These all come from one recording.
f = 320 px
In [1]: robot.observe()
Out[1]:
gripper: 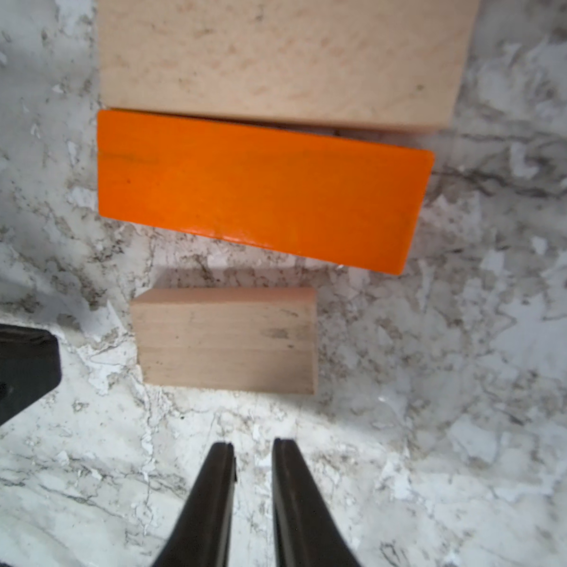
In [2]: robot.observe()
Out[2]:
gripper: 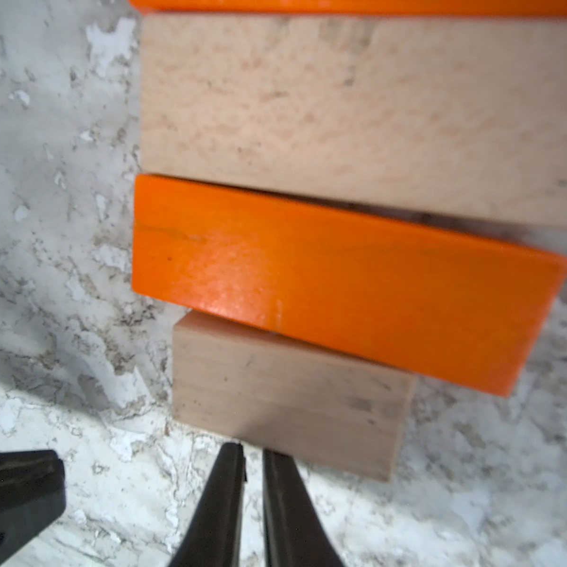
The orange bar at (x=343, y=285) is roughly 2.8 cm across.
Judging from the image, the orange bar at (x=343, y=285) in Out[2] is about 8.7 cm long.
